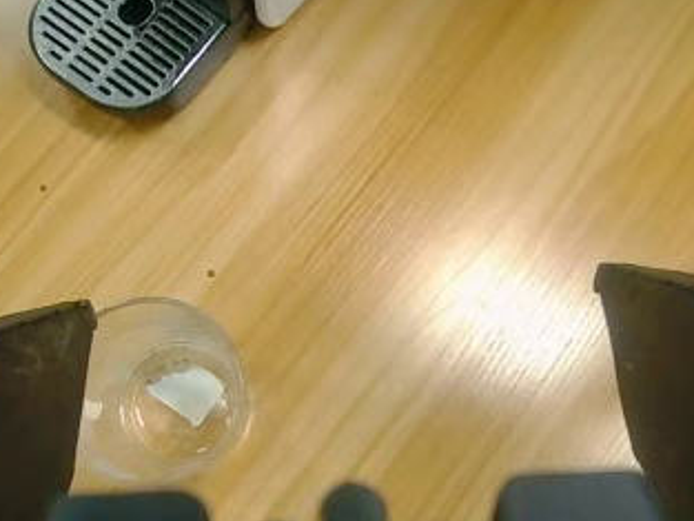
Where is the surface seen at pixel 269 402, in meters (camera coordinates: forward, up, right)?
(0.328, -0.072, -0.040)

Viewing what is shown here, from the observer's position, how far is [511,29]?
15.75 inches

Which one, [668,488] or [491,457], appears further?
[491,457]

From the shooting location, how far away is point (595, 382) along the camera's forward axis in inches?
13.49

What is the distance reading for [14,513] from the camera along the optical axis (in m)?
0.087

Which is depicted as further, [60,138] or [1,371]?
[60,138]

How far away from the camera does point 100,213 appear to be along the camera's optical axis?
1.151 feet

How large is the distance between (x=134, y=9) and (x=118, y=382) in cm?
19.1

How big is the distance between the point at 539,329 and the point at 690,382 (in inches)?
10.36

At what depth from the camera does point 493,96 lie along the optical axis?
0.387m

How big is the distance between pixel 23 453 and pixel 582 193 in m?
0.338

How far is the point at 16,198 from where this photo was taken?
0.350m

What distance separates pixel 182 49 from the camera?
1.164 feet

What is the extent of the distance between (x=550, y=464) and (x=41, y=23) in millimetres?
343

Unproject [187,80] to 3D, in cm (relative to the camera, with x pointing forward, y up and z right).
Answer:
(35.7, 9.2, -8.3)

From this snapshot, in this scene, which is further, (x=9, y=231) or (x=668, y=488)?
(x=9, y=231)

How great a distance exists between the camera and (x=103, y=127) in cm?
36.5
